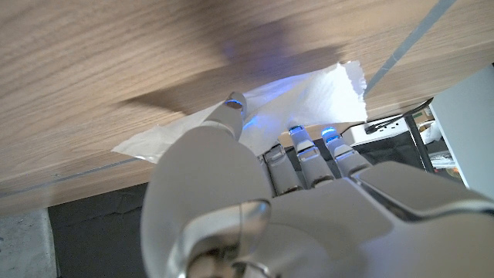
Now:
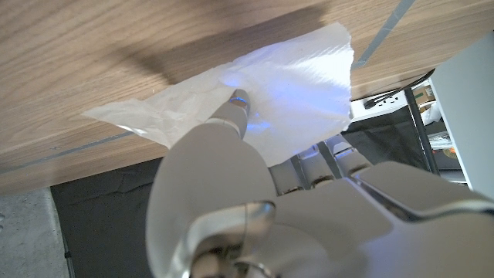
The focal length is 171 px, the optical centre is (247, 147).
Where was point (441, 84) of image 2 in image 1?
[441, 106]
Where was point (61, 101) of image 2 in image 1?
[66, 136]
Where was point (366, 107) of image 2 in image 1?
[367, 132]
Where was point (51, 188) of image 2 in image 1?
[48, 208]
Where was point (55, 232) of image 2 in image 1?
[49, 254]
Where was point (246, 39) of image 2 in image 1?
[250, 81]
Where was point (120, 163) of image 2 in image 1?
[120, 185]
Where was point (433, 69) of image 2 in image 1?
[432, 98]
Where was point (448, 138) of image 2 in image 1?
[450, 158]
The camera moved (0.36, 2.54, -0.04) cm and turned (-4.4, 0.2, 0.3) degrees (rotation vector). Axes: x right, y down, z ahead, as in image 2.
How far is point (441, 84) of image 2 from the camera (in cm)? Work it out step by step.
Match in image 1: (441, 106)
Lens distortion: small, but non-square pixels can throw off triangulation
Depth by eye: about 114.0 cm
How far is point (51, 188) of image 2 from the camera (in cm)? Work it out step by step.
Match in image 1: (48, 208)
Lens distortion: small, but non-square pixels can throw off triangulation
Depth by eye: about 82.0 cm
